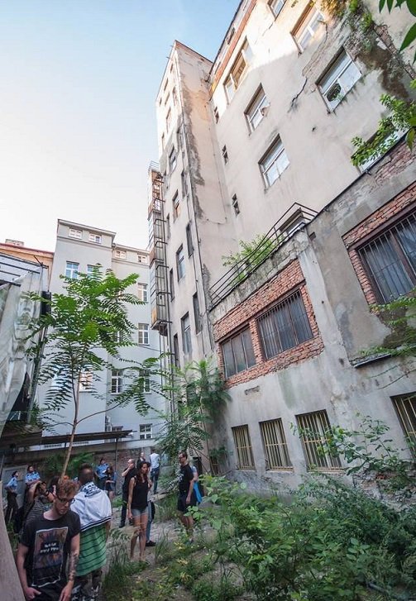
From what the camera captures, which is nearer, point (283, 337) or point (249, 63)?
point (283, 337)

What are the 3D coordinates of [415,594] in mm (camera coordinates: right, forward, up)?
(2317, 3303, -3286)

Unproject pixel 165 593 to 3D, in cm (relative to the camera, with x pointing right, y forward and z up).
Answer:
(-60, 418, -414)

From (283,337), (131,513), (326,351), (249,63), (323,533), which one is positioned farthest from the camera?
(249,63)

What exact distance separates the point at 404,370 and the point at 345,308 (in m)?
1.83

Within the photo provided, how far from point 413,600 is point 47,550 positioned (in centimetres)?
399

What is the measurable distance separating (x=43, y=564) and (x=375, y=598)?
11.0ft

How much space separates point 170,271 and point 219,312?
7854 mm

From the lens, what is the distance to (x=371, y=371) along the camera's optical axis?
20.7 feet

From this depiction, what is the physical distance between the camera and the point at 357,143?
8617mm

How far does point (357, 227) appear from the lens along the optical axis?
23.1ft

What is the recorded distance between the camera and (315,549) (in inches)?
121

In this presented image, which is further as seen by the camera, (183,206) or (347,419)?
(183,206)

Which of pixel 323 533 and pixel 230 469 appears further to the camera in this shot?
pixel 230 469

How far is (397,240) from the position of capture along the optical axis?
6461 millimetres

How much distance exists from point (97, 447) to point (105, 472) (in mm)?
4412

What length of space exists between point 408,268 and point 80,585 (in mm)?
7765

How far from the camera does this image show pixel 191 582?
15.1 feet

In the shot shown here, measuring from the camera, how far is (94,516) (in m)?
4.26

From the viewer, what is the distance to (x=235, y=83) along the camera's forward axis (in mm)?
17797

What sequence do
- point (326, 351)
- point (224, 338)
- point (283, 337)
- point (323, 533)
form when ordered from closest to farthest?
point (323, 533)
point (326, 351)
point (283, 337)
point (224, 338)

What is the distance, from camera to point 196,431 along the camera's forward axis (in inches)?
438

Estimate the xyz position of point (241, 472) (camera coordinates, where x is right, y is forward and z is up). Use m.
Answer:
(1.13, 10.08, -5.86)
